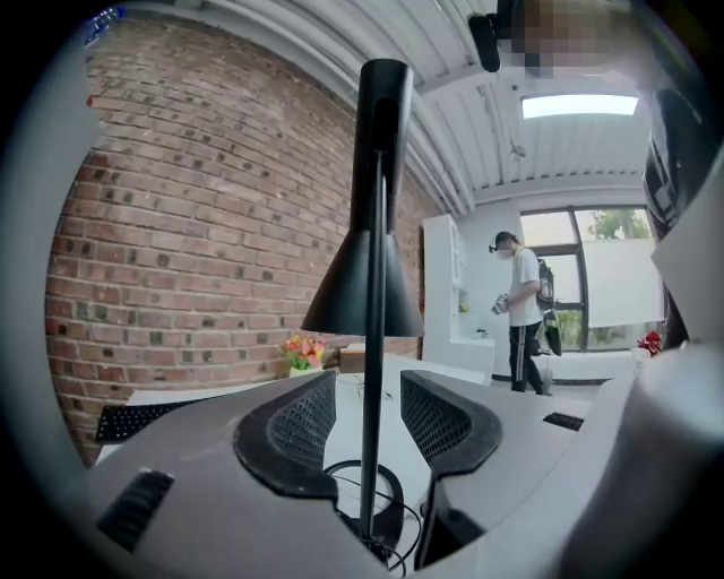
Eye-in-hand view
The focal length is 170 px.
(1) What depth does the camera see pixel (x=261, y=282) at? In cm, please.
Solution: 56.8cm
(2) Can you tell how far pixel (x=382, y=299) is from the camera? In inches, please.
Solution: 4.6in
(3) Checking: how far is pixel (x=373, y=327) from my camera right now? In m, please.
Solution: 0.111m
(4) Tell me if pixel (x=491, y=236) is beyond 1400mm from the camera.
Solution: yes
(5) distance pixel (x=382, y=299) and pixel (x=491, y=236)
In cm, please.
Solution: 273.4cm
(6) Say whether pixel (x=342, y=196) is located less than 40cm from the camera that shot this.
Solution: no
